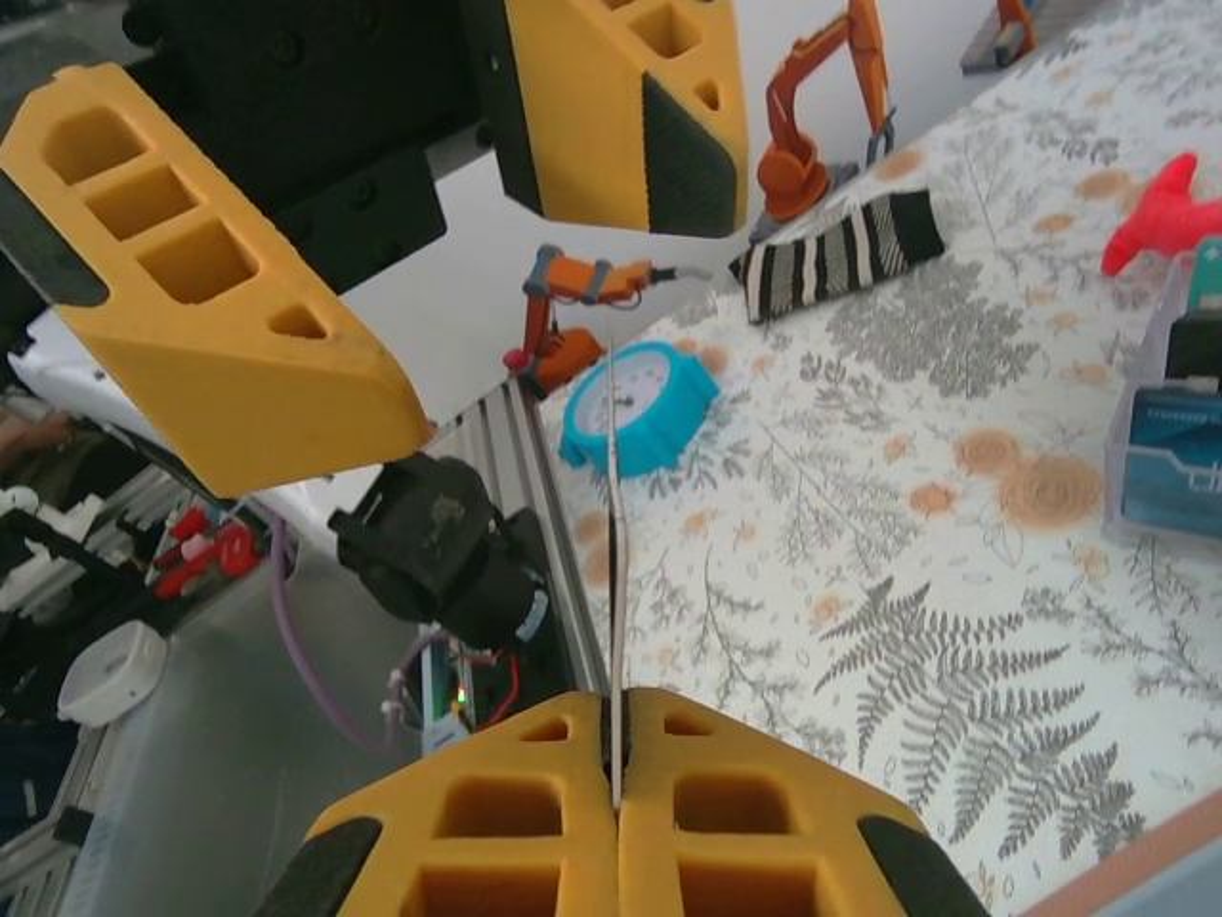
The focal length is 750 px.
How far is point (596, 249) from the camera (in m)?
0.717
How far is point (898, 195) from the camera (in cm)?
55.9
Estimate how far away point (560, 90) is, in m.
0.138
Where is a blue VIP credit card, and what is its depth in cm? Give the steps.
Position in the image: (1173, 469)
Endpoints: (1170, 528), (1182, 389)
Apparent size = √((1182 - 1170)² + (528 - 389)²) = 140 px
Real size ≈ 5.8 cm
Distance from the camera = focal length · real size / apparent size = 750 · 5.8 / 140 = 31.1 cm
